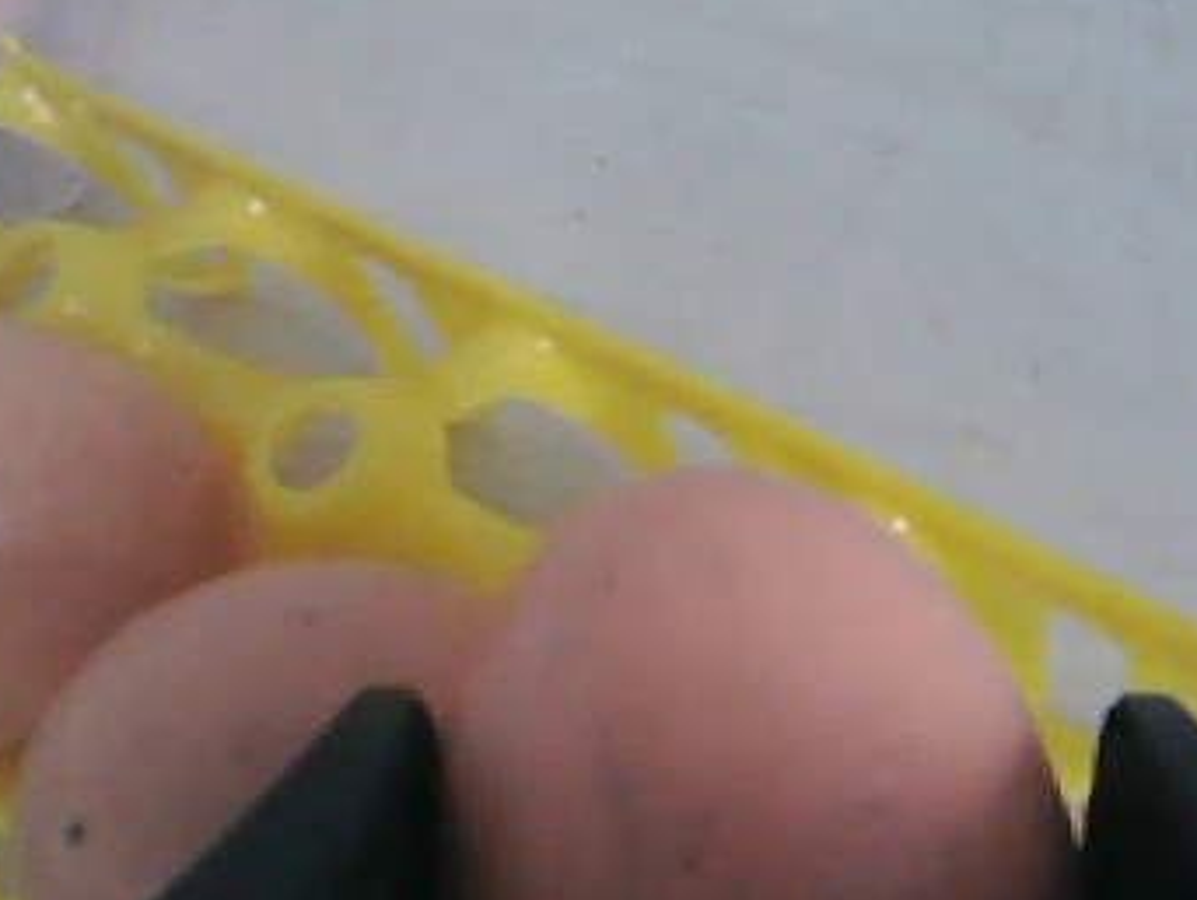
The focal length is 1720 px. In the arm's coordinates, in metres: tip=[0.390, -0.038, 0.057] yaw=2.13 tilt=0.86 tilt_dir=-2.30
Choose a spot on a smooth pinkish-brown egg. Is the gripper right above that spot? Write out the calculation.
Smooth pinkish-brown egg: at (750, 607)
Spot straight below the gripper: (773, 818)
Gap right in the image ≈ 0.003 m
Gap up in the image ≈ 0.010 m
Image right, in the arm's axes = (cos(yaw), sin(yaw)) = (cos(2.13), sin(2.13)) = (-0.531, 0.848)
Image up, in the arm's axes = (-sin(yaw), cos(yaw)) = (-0.848, -0.531)
Move = gap right × image right + gap up × image up = 0.003 × (-0.531, 0.848) + 0.010 × (-0.848, -0.531) = (-0.010, -0.003) m
New position = tip + move = (0.390, -0.038) + (-0.010, -0.003) = (0.380, -0.041) m
Length of the move = √((-0.010)² + (-0.003)²) = 0.010 m
Lined up (within 0.02 m)? 0.010 < 0.02, so yes
